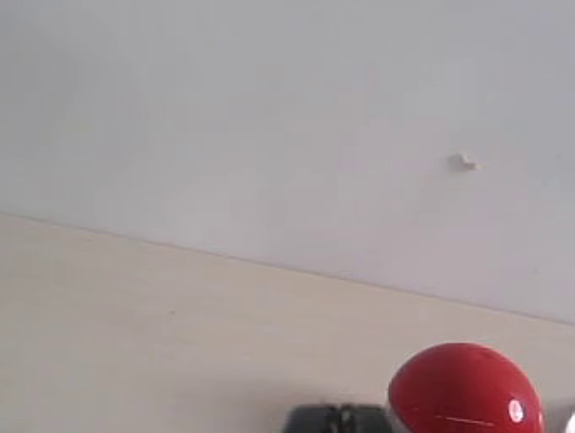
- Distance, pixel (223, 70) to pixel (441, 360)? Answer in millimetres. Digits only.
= 269
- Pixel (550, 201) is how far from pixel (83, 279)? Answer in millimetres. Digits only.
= 353
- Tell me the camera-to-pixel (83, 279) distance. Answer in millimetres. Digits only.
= 610
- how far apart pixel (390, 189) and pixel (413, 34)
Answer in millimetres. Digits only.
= 119
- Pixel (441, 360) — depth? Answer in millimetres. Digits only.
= 453
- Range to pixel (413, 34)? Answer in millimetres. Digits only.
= 581
